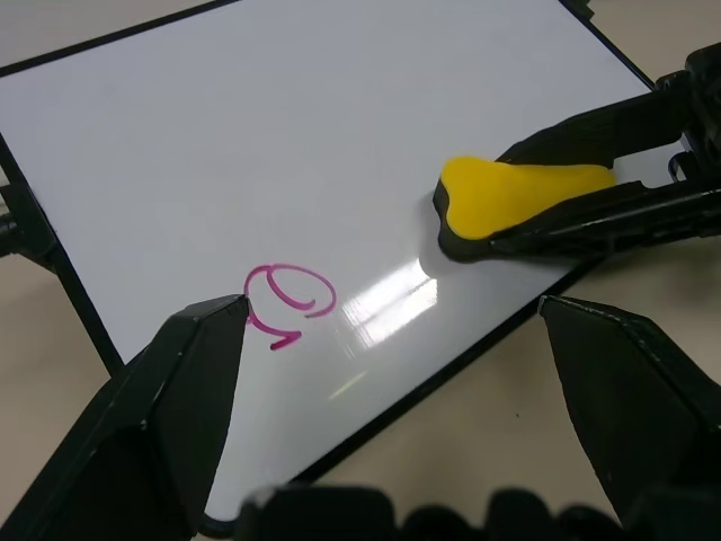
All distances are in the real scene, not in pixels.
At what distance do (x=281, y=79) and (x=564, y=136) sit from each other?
0.399ft

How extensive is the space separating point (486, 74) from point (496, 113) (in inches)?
0.94

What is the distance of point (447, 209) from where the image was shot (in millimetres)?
162

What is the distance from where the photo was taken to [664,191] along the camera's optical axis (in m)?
0.142

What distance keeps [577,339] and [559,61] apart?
19.3cm

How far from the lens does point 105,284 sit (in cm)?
15.1

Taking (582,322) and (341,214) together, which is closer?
(582,322)

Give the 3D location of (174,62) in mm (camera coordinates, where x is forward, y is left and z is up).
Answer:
(192, 81, 93)

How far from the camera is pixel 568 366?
9.4 cm

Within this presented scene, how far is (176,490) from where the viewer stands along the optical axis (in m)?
0.065

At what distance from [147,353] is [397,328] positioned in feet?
0.333

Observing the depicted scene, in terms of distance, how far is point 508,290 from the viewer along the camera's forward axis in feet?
0.562

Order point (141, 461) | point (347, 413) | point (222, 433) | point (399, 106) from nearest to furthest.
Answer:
point (141, 461) → point (222, 433) → point (347, 413) → point (399, 106)

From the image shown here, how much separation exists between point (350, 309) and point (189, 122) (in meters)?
0.102

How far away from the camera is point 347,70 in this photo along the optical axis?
205 millimetres

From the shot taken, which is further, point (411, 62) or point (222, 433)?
point (411, 62)

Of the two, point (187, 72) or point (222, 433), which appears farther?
point (187, 72)

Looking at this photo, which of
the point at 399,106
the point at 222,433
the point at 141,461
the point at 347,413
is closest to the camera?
the point at 141,461

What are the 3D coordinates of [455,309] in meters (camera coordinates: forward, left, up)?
(0.165, -0.036, -0.013)

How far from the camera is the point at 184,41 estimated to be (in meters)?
0.198

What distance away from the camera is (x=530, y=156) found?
0.563 feet

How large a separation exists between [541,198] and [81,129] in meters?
0.181

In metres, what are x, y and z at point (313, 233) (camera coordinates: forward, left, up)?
(0.170, 0.017, 0.015)
